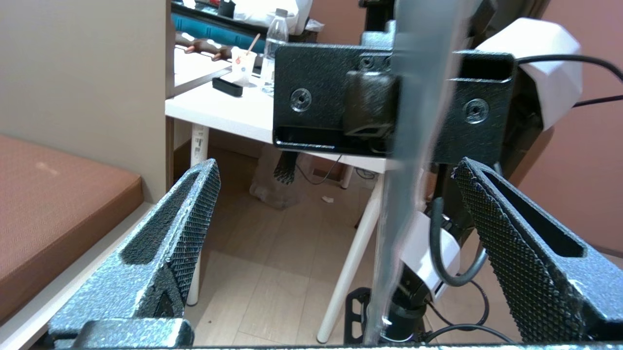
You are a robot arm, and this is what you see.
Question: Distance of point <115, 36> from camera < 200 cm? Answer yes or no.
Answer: yes

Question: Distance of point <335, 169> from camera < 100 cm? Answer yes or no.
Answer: no

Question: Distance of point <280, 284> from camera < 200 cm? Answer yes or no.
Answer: yes

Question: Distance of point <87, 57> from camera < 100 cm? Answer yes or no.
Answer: yes

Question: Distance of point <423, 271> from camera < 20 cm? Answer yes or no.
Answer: no

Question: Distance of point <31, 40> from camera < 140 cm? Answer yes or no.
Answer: yes

